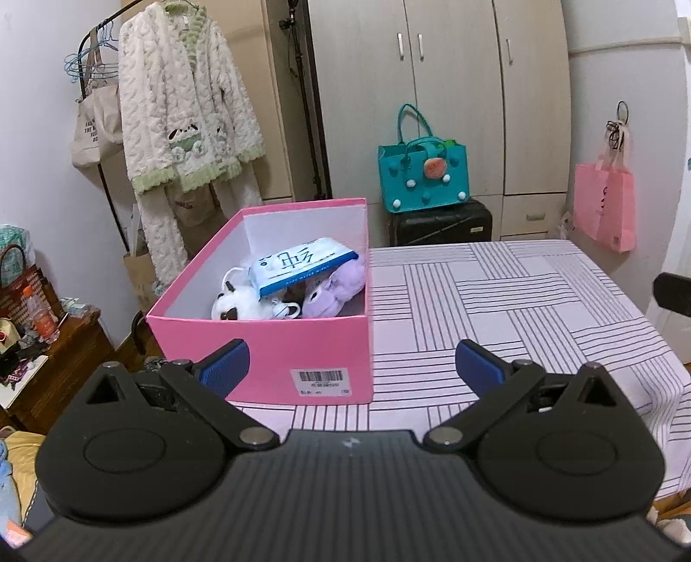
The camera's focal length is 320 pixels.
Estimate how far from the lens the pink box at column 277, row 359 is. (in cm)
25.8 centimetres
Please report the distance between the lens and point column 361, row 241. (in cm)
51.1 centimetres
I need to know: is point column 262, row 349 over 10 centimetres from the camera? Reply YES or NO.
YES
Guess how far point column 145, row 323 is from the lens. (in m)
1.368 metres
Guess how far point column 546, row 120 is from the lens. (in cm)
103.7 centimetres
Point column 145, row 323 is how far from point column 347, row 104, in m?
1.366 metres
